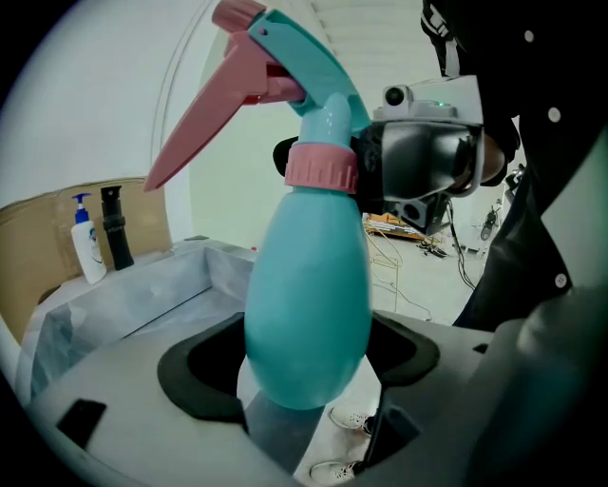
i need the depth for pixel (199, 178)
Answer: 22.5 inches
What is the Euclidean distance between pixel (334, 155) and the spray bottle at (309, 305)?
Answer: 2.8 inches
Next: depth of pixel (195, 199) minus depth of the spray bottle at (309, 305).
Answer: 20.1 inches
What distance separates pixel (256, 155) from the camera?
Answer: 34.5 inches
Roughly how far is pixel (227, 204) from pixel (256, 155) in the actual scene?
Answer: 16.3 inches
Range to pixel (334, 155)?
Answer: 2.4 inches
What distance is pixel (416, 313) from the camera at?
Answer: 42.8 inches
Compared with pixel (227, 204), is pixel (292, 328) farther from the camera? Answer yes or no.
Answer: no
